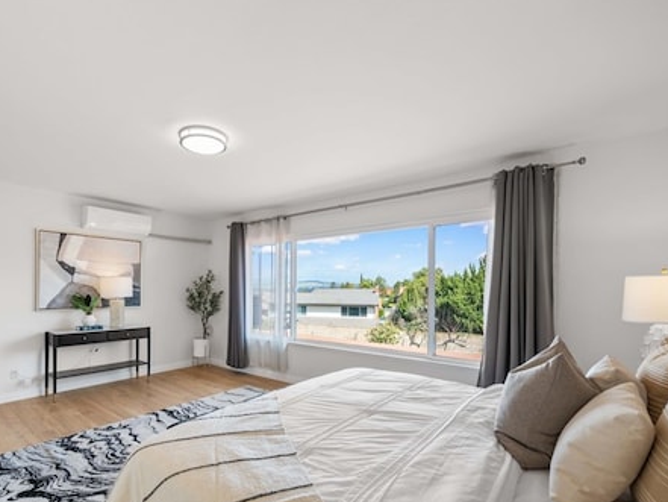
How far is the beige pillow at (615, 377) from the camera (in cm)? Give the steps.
Edge pixels: (595, 362), (644, 404)
Actual span ≈ 24.5 cm
Span in pixels = √((644 - 595)² + (404 - 362)²) = 65 px
Focal length ≈ 360 px
Distance from the camera = focal length · actual span / span in pixels = 360 · 24.5 / 65 = 135.7 cm
